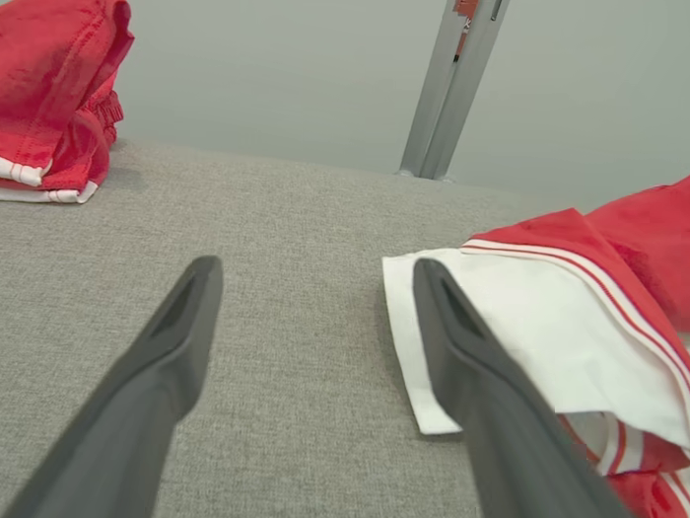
est. distance the garment at (618, 341) to pixel (667, 493) = 0.060 m
viewer distance to the garment at (618, 341) = 0.199 m
pixel (98, 275) observed depth = 0.239 m
farther from lens, pixel (622, 378) or the metal post at (465, 35) = the metal post at (465, 35)
